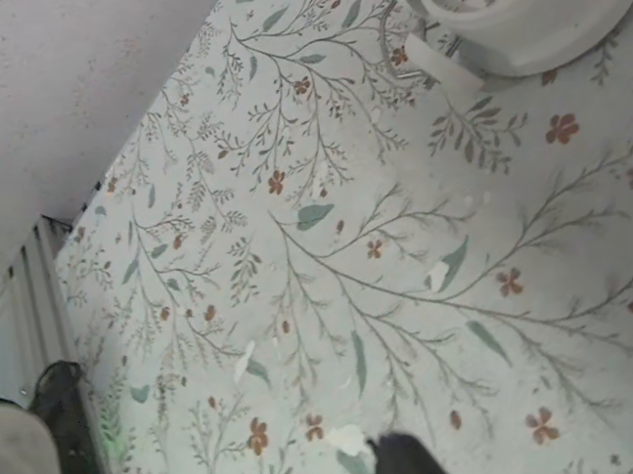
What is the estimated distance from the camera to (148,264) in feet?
1.935

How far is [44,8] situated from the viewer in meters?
0.643

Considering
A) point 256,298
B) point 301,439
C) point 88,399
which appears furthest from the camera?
point 88,399

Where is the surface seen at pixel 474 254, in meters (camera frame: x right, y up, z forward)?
(0.081, -0.005, 0.383)

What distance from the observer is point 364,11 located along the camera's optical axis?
0.497 metres

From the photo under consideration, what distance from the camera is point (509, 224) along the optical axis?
374mm

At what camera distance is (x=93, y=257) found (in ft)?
2.155

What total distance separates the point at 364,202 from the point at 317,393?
114 mm

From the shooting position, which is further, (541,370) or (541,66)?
(541,66)

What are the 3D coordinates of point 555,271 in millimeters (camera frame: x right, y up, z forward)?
(112, -11, 354)

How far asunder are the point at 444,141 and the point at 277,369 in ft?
0.571

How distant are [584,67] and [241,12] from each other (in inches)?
13.47

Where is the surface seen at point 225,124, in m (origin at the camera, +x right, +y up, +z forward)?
(-0.083, 0.095, 0.574)

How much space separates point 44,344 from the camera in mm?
671

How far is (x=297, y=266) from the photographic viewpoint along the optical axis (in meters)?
0.466

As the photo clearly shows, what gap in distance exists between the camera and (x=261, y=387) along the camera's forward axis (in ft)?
1.500

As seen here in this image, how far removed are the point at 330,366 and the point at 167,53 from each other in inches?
18.00

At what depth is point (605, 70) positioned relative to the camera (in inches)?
14.28

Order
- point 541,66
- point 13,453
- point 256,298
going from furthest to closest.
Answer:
point 256,298 > point 541,66 > point 13,453

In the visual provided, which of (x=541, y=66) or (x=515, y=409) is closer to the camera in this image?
(x=515, y=409)

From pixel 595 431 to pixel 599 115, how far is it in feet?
0.460

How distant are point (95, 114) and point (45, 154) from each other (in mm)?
74

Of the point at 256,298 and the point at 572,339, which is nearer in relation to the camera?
the point at 572,339
